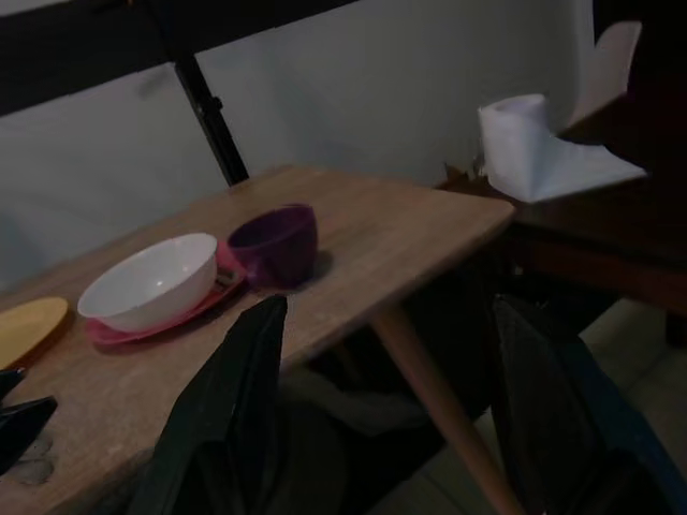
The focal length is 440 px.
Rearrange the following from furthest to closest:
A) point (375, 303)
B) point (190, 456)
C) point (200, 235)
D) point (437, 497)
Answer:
point (437, 497), point (200, 235), point (375, 303), point (190, 456)

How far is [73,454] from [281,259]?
0.712 ft

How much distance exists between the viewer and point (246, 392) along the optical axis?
2.90 inches

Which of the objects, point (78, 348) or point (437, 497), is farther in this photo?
point (437, 497)

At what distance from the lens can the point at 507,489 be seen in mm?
629

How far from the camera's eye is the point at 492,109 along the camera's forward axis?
1.695 feet

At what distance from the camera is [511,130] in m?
0.494

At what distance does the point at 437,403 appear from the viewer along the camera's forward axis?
1.742 ft

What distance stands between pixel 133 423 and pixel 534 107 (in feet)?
1.669

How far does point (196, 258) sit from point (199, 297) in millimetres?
84

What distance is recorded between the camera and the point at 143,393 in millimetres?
354

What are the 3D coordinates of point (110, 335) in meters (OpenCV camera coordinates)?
(-0.234, 0.083, 0.433)

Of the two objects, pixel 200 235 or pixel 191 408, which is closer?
pixel 191 408

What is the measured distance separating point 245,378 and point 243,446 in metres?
0.011

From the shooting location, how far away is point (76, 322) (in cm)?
52.2

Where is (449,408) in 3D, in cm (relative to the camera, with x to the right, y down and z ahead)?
(12.9, 19.2, 53.7)

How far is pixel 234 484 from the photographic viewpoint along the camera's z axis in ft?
0.219

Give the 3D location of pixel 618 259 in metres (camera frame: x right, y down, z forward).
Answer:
(0.248, 0.006, 0.392)

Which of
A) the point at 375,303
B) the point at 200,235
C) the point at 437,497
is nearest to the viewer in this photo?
the point at 375,303

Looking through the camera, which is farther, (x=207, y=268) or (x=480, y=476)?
(x=480, y=476)

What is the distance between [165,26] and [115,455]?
837mm

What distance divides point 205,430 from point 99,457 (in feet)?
0.994

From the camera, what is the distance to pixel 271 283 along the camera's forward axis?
16.58 inches
